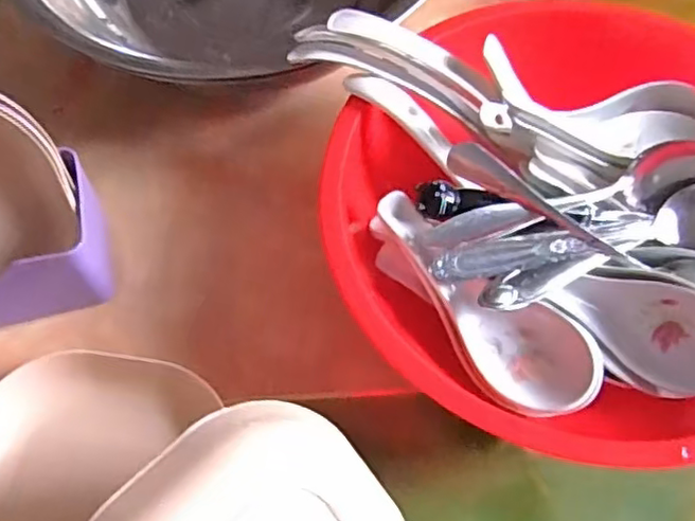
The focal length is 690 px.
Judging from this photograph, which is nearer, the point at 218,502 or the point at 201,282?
the point at 218,502

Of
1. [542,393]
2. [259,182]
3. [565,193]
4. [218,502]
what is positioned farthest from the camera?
[259,182]

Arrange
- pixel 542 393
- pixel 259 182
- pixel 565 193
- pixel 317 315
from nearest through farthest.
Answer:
pixel 542 393, pixel 565 193, pixel 317 315, pixel 259 182

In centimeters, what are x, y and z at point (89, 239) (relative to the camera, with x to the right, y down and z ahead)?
(-12.7, -1.0, 34.3)

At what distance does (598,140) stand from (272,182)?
190 millimetres

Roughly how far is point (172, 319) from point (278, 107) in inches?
6.09

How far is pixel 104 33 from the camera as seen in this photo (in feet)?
1.439

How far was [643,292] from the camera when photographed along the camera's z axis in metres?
0.329

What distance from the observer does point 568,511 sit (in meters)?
0.334

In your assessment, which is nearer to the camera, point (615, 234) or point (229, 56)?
point (615, 234)

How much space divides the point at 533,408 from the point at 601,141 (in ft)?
0.515

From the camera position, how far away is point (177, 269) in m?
0.399

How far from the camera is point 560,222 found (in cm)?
33.0

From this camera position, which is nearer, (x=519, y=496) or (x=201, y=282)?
(x=519, y=496)

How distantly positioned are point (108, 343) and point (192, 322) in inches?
1.80

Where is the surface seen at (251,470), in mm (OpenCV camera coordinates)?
(-35, 76, 249)

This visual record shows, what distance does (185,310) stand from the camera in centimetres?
38.7

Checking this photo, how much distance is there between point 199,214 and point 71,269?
9.6cm

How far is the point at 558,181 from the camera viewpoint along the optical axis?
13.43 inches

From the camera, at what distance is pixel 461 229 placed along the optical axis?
0.319 m

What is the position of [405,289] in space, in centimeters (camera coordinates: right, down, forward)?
(3.0, 1.5, 35.7)

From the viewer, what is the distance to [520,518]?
0.336 m

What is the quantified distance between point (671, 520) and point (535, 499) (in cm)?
6.3
